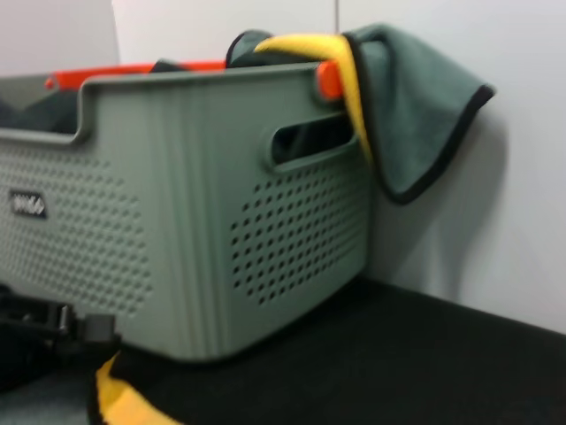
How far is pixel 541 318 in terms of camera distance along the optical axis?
0.434 metres

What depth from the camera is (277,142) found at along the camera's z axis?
0.366 metres

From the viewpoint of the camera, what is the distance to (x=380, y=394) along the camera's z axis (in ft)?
1.142

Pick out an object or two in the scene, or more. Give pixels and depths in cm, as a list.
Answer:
- box (176, 221): 33.2 cm

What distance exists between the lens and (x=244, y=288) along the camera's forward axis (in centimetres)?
37.0

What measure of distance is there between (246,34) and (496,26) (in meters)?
0.248

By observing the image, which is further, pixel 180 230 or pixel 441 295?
pixel 441 295

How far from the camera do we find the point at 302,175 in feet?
1.272

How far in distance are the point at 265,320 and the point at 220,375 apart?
5.2cm

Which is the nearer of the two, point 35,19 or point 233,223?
point 233,223

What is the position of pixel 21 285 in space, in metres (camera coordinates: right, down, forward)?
(-0.229, 0.061, 0.464)

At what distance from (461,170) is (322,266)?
0.141m

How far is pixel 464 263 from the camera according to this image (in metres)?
0.467

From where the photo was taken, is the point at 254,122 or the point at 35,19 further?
the point at 35,19

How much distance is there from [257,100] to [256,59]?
0.091 m

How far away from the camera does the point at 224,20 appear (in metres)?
0.615

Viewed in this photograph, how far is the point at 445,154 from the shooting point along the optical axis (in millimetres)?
389

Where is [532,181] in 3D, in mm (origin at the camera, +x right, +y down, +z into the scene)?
(186, -25, 412)
